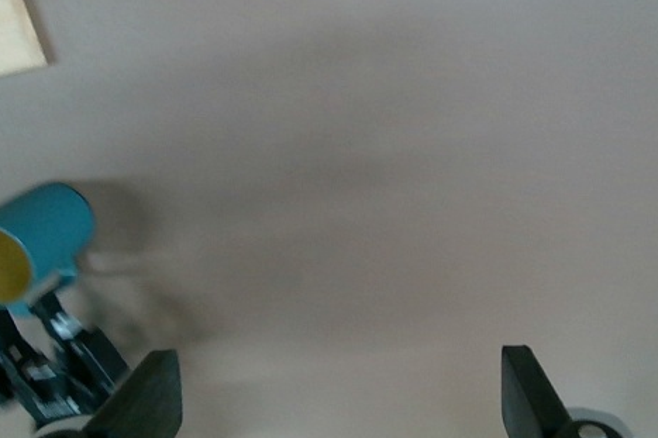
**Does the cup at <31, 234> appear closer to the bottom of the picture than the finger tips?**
no

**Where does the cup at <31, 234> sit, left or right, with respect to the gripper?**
left

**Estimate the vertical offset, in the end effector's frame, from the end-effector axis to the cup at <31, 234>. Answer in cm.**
down: 3.9 centimetres

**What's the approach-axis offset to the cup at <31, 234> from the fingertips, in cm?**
29.6 centimetres

